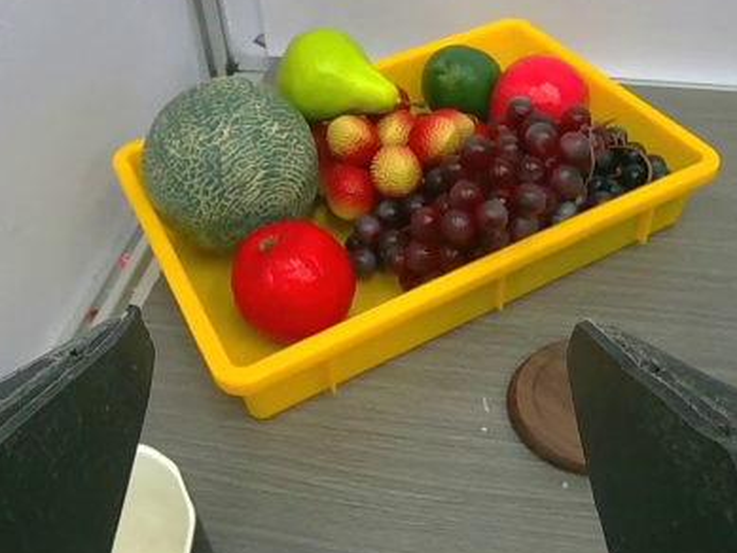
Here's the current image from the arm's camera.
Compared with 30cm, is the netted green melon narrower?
yep
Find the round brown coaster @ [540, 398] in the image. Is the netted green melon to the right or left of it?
left
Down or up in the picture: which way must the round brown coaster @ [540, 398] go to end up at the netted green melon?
up
